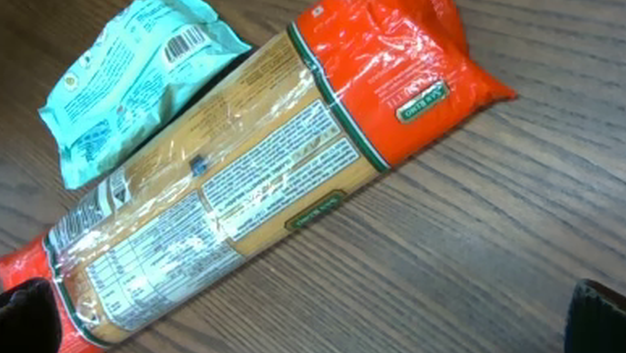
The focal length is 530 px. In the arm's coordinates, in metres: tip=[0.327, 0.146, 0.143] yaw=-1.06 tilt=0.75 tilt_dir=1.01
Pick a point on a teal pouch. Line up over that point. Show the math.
Teal pouch: at (160, 51)
Going straight down, the gripper lands at: (452, 263)
Offset right in the picture ~ -0.151 m
Offset up in the picture ~ 0.112 m
Picture right, in the arm's axes = (cos(yaw), sin(yaw)) = (cos(-1.06), sin(-1.06)) = (0.489, -0.872)
Picture up, in the arm's axes = (-sin(yaw), cos(yaw)) = (0.872, 0.489)
Move = offset right * picture right + offset up * picture up = -0.151 * (0.489, -0.872) + 0.112 * (0.872, 0.489) = (0.024, 0.186) m
New position = tip + move = (0.327, 0.146) + (0.024, 0.186) = (0.351, 0.332) m
Length of the move = sqrt(0.024**2 + 0.186**2) = 0.188 m
Lined up before the move (within 0.02 m)? 0.188 >= 0.02, so no
